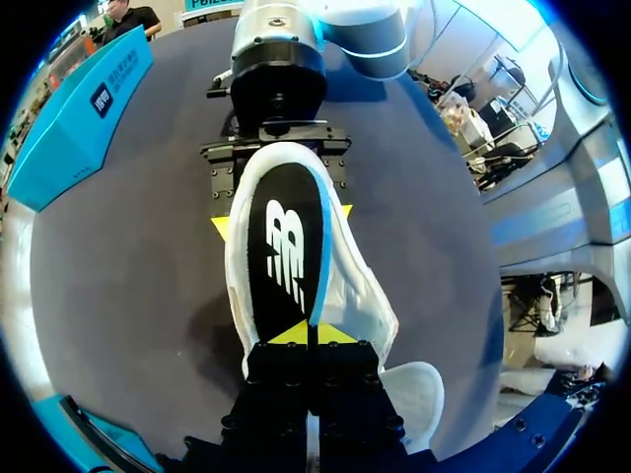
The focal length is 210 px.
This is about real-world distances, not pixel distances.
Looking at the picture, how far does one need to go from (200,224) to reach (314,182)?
0.156 meters

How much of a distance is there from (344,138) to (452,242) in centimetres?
21.4

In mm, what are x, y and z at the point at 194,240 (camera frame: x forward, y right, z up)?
(195, -126, 1)

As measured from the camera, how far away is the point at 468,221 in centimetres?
27.1

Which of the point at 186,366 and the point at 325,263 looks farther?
the point at 186,366

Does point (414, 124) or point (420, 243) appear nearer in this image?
point (420, 243)

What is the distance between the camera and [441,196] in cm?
26.8

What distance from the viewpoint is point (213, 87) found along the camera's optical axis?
0.155m

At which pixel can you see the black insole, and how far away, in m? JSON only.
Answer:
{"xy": [287, 256], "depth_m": 0.105}

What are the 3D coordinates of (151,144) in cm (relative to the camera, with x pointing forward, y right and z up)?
(20.7, -23.4, 14.0)

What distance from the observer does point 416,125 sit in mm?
299

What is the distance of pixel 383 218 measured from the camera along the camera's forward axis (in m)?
0.239

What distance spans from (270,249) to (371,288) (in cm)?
6.1

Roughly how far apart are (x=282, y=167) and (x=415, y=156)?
0.260 metres

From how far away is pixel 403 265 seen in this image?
0.230 metres

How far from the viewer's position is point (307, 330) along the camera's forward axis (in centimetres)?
9.7

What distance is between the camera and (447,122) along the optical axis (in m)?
1.444
